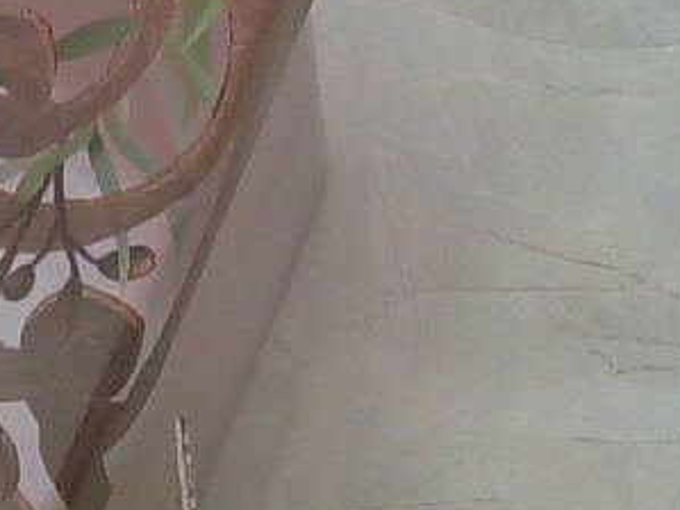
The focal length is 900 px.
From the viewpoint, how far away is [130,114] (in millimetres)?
99

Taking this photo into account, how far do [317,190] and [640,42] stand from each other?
0.072m

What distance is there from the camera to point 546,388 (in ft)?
0.574

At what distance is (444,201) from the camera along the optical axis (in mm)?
186

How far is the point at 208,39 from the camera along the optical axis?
0.335 feet

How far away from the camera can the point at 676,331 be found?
0.177 meters

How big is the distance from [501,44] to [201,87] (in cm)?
11.0

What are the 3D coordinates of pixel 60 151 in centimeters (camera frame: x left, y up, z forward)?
(3.2, 1.2, 9.8)

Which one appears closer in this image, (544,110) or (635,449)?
(635,449)

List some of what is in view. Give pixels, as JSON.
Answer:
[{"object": "key", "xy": [189, 506]}]

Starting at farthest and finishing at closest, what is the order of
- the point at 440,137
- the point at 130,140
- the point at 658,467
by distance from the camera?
the point at 440,137 > the point at 658,467 > the point at 130,140

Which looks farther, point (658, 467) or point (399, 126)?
point (399, 126)

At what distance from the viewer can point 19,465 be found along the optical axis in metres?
0.088

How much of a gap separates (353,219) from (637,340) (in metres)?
0.058

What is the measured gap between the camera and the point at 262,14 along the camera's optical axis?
0.103m

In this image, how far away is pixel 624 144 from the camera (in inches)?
7.44

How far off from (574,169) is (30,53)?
118 mm

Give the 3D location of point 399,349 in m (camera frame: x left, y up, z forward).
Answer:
(-0.011, -0.019, 0.178)
